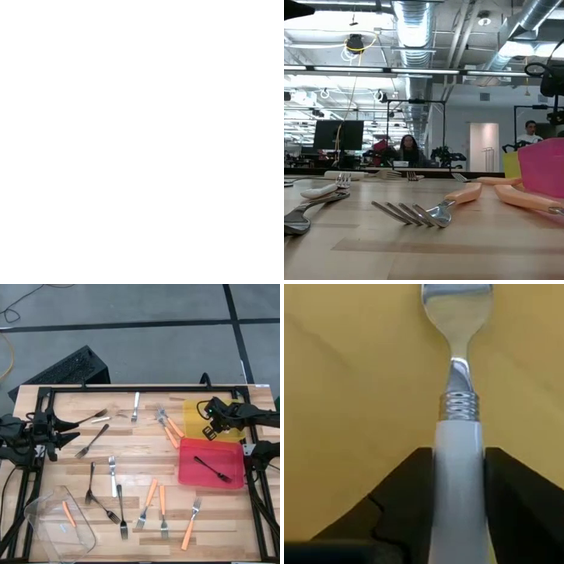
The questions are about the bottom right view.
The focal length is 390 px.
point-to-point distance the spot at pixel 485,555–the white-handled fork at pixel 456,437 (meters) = 0.030
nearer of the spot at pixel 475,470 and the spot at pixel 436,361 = spot at pixel 475,470
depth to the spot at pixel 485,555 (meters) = 0.099
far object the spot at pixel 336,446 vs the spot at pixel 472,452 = spot at pixel 336,446
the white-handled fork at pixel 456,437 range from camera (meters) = 0.105
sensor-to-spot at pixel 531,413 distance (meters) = 0.139
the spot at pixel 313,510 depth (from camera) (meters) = 0.124
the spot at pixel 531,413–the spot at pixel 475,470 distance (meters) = 0.046
